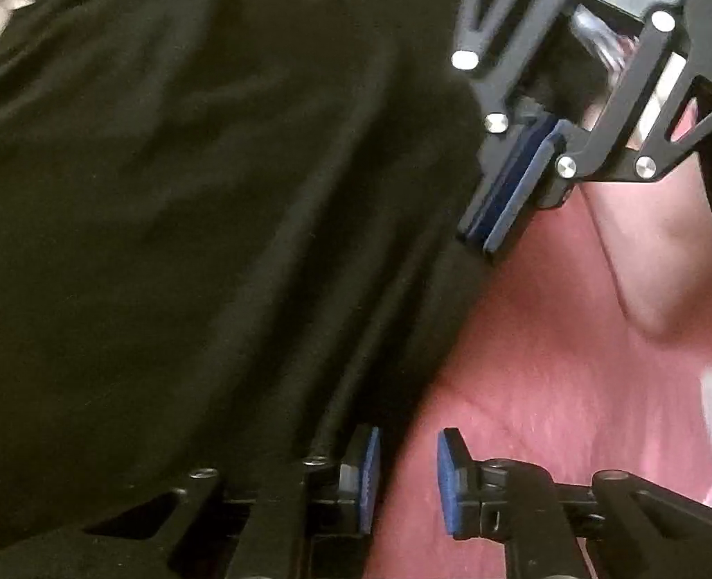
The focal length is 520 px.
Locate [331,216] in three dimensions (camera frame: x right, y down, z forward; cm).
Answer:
(-1.1, -3.1, 22.3)

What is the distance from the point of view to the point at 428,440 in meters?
0.208

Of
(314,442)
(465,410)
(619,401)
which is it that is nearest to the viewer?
(314,442)

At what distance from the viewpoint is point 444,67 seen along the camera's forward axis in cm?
28.0

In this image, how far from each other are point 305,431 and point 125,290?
86 millimetres

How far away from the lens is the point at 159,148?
0.206 metres

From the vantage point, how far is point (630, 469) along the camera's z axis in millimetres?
238

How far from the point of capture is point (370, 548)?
0.184m

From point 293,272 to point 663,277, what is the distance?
0.214m

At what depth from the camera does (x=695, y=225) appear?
0.815 feet

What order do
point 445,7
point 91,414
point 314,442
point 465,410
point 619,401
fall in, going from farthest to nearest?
point 445,7 → point 619,401 → point 465,410 → point 314,442 → point 91,414

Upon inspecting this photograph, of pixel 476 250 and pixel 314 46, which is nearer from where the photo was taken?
pixel 476 250

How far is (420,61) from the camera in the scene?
27.5 centimetres

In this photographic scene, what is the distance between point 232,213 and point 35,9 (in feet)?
0.560

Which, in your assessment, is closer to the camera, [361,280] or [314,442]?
[314,442]

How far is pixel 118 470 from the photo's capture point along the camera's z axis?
6.32 inches

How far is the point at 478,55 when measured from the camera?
18.1 cm

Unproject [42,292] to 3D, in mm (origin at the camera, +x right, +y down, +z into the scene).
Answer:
(-119, -1, 171)

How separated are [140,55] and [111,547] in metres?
0.223

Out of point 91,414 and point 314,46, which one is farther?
point 314,46

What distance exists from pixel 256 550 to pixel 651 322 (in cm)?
27.9

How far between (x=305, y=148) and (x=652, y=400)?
0.761ft

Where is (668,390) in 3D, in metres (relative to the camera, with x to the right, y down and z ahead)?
(0.185, 0.059, 0.265)
